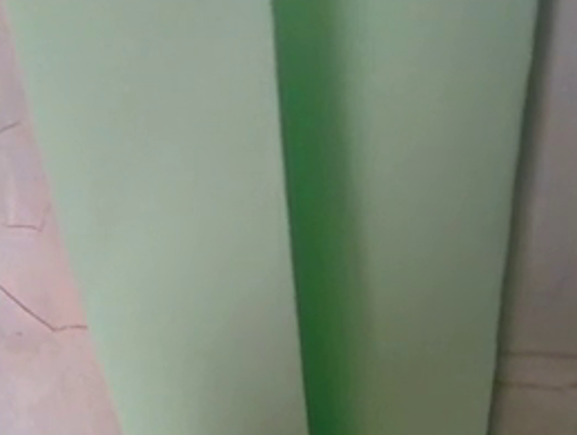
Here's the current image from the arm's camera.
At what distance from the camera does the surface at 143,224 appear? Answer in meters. approximately 0.081 m
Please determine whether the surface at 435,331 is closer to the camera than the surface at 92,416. yes
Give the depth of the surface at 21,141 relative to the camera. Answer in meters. approximately 0.095 m
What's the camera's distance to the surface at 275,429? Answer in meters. approximately 0.076 m
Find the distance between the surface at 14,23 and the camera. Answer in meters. approximately 0.087 m
